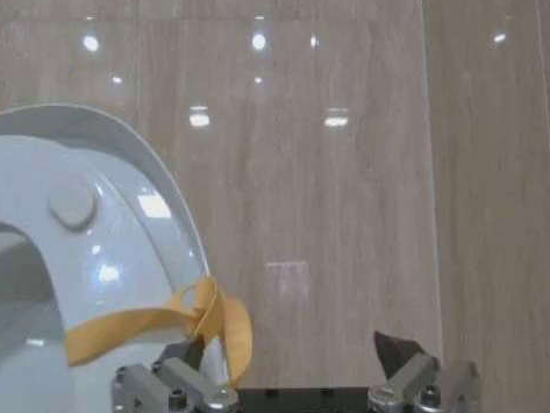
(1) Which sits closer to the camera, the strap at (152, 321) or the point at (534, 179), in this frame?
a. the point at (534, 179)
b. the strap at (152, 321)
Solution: b
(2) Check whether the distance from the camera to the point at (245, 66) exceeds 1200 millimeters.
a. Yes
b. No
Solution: b
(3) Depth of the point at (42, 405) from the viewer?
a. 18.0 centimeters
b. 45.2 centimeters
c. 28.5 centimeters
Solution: c
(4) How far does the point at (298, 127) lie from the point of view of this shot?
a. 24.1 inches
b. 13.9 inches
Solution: a
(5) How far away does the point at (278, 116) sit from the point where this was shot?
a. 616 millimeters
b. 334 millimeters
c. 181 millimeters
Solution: a
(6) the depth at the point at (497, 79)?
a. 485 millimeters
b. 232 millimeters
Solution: a
